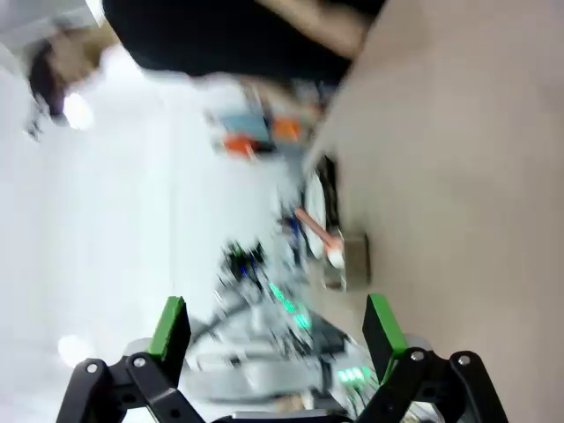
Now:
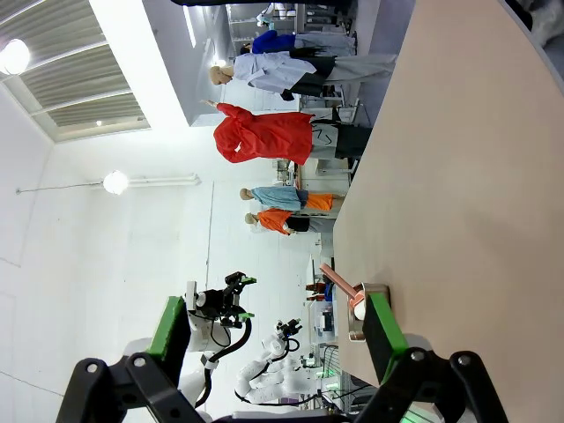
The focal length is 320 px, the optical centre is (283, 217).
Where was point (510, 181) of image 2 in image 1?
[528, 153]
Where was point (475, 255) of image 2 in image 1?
[475, 222]
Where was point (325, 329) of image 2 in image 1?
[295, 264]
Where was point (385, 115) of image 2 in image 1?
[373, 52]
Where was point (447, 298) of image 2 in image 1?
[436, 261]
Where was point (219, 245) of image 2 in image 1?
[185, 175]
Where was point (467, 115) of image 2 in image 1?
[480, 68]
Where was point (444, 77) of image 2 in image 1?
[453, 20]
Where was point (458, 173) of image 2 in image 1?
[462, 129]
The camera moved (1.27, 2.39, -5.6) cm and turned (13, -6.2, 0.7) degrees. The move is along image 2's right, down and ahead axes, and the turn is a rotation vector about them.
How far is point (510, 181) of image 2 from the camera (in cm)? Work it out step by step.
In image 1: (528, 153)
Lens distortion: too large to triangulate
Depth by eye ≈ 25.4 cm
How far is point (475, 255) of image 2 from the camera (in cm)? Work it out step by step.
In image 1: (475, 222)
Lens distortion: too large to triangulate
Depth by eye ≈ 32.2 cm
